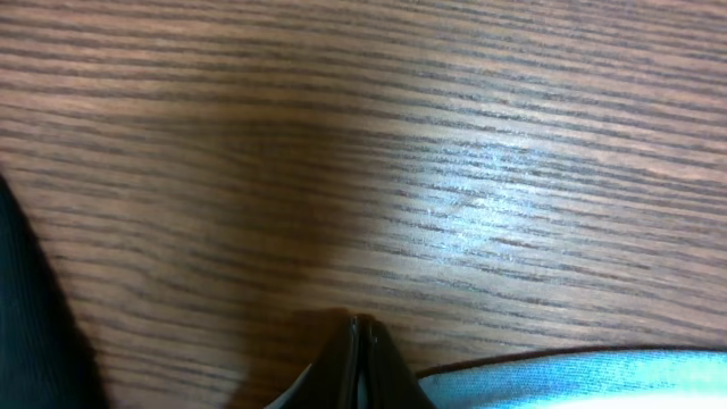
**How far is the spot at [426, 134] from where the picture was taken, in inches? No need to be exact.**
I'd estimate 4 in.

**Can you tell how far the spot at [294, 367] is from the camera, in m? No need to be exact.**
I'd say 0.10 m.

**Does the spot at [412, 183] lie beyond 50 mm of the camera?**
yes

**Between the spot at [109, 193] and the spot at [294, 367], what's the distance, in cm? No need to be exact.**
Estimated: 7 cm.

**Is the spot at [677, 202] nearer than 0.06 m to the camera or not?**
no

